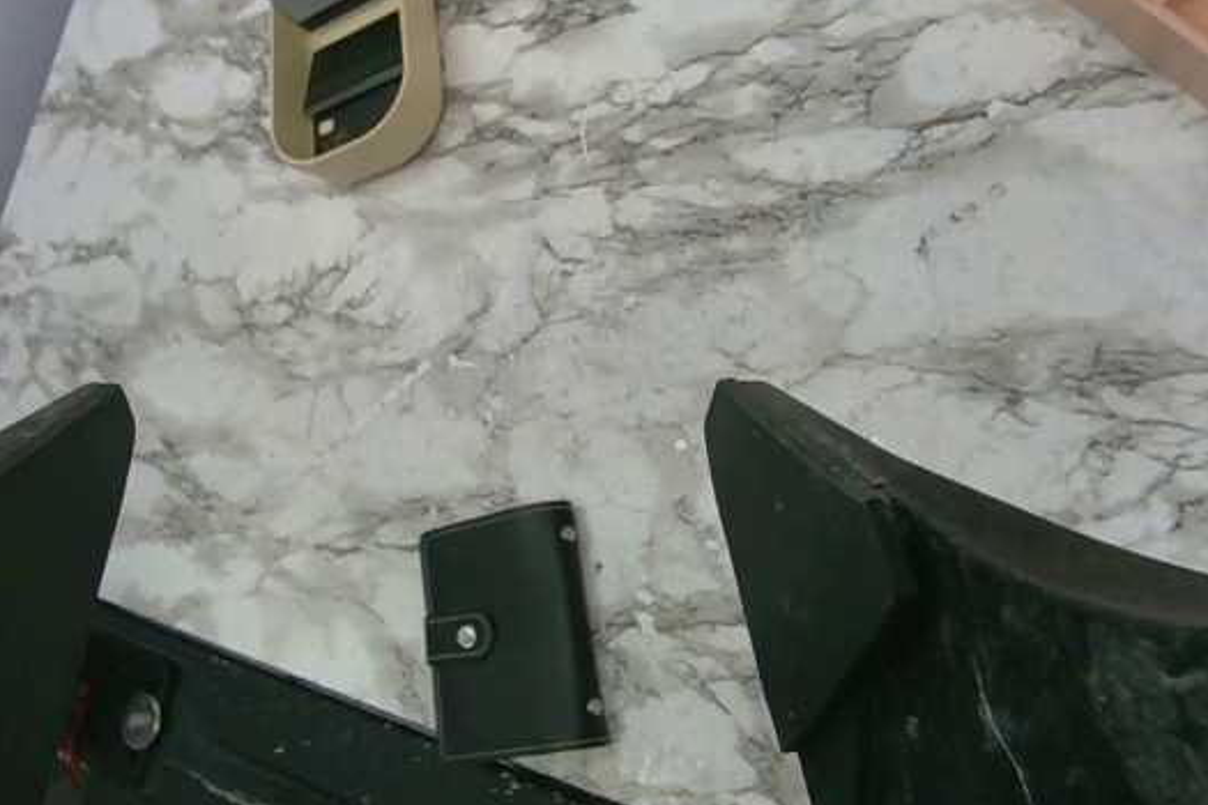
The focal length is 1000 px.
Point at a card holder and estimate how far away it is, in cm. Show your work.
Location: (509, 629)
Edges: (489, 515), (526, 756)
Size in the image = sqrt((526 - 489)**2 + (756 - 515)**2) = 244 px
Actual size ~ 10.3 cm
Distance = focal length * actual size / size in the image = 1000 * 10.3 / 244 = 42.2 cm
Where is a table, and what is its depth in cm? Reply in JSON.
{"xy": [771, 249], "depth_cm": 44.7}
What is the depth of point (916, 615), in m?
0.084
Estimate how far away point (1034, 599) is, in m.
0.069
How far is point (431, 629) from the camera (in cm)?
46.0
